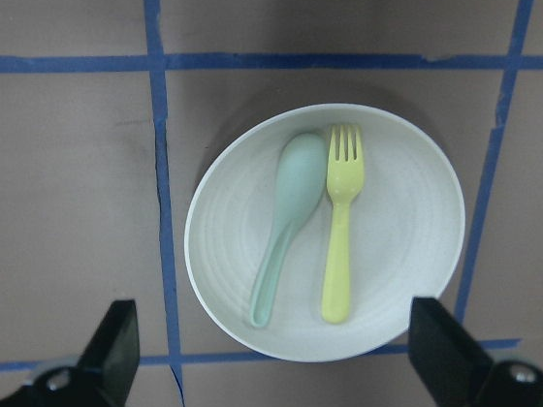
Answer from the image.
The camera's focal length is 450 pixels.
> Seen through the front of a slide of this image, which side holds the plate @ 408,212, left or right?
Right
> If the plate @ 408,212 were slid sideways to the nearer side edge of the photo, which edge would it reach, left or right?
Right
